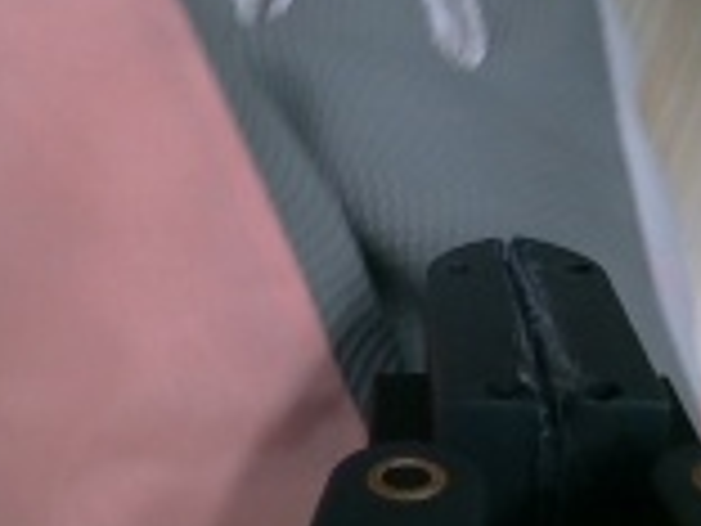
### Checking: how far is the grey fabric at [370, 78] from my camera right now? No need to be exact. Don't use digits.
Thirteen centimetres

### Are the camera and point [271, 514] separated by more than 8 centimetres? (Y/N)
Y

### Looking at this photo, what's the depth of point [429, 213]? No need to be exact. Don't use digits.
Twelve centimetres

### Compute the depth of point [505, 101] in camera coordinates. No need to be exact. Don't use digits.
Fourteen centimetres

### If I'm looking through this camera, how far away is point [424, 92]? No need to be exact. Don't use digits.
Thirteen centimetres

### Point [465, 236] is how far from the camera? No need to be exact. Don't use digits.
Twelve centimetres

